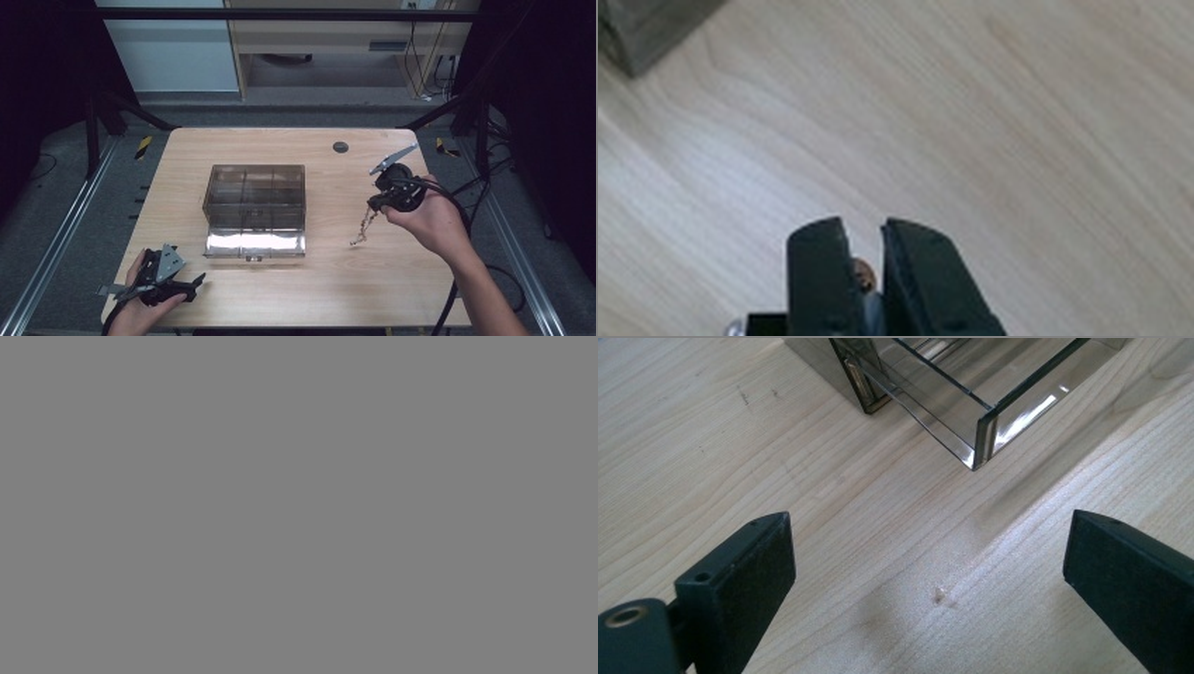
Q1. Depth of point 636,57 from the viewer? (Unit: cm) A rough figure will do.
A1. The depth is 28 centimeters.

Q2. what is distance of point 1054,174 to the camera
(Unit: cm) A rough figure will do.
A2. Roughly 31 centimeters from the viewpoint.

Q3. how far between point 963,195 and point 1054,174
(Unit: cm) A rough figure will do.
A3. That's roughly 4 centimeters.

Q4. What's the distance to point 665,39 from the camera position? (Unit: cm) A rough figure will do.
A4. 29 centimeters, roughly.

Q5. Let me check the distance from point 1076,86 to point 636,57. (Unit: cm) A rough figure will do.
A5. Around 20 centimeters, point to point.

